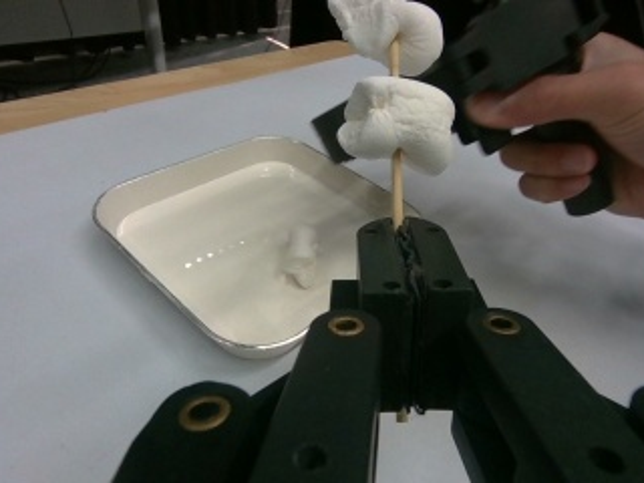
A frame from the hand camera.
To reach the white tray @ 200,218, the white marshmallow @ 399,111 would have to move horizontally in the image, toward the left.
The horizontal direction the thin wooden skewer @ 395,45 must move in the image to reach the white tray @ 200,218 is left.
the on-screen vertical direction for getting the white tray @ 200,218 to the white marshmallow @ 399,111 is up
